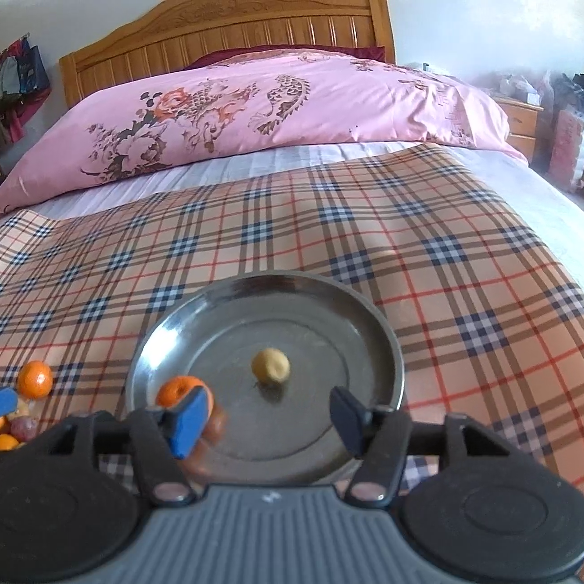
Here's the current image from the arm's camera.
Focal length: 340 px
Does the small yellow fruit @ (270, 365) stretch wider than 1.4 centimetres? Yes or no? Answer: Yes.
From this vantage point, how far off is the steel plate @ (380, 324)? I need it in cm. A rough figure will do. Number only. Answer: 26
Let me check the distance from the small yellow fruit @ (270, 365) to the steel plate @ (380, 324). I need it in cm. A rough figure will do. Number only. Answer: 9
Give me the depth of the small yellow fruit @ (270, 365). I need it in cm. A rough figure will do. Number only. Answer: 25
